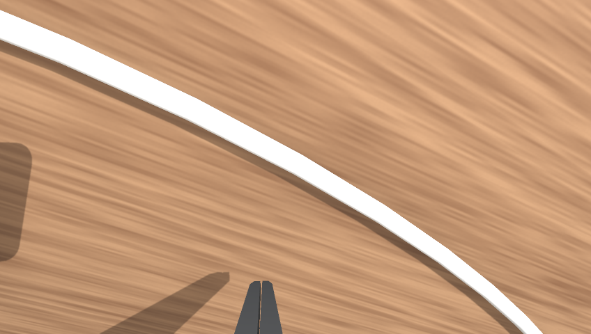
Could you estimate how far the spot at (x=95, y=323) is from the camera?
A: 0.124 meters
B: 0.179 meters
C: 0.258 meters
B
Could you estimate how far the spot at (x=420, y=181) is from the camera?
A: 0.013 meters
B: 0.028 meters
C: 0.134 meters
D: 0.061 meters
C
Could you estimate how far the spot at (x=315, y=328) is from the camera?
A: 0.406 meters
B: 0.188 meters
B
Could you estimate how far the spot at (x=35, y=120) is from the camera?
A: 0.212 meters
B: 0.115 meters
B
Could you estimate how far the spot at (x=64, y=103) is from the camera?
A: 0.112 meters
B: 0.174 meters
A
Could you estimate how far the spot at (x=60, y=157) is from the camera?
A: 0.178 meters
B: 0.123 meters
B
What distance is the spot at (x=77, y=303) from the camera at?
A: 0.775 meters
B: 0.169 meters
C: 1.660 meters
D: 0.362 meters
B
